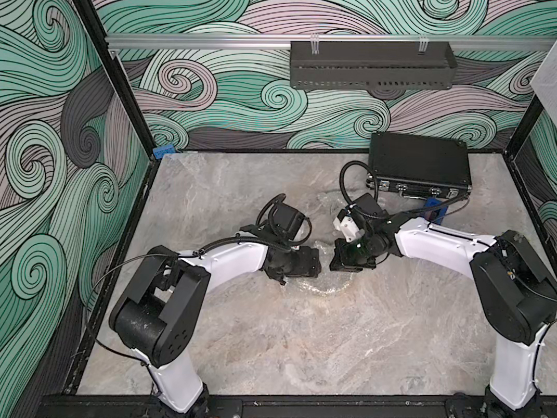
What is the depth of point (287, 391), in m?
0.786
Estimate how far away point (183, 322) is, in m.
0.477
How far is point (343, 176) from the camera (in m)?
0.818
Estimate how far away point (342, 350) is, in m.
0.843
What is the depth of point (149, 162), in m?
1.270
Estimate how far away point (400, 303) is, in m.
0.912
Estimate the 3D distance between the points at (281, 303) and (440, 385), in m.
0.387
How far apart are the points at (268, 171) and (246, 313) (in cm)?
45.7
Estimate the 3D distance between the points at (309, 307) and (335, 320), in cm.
7.0
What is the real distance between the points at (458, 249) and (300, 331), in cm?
46.1
